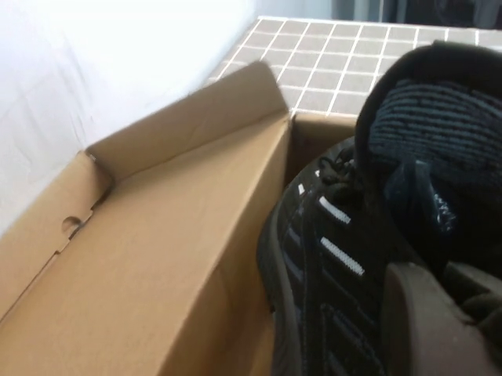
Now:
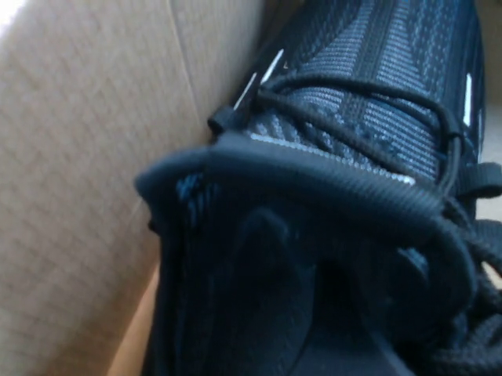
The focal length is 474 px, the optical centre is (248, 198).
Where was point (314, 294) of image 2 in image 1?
moved
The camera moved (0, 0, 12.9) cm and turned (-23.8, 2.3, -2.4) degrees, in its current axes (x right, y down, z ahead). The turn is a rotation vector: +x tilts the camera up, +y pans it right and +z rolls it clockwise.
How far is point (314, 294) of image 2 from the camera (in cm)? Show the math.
In image 1: it moved, so can't triangulate
Depth ~ 9.1 cm
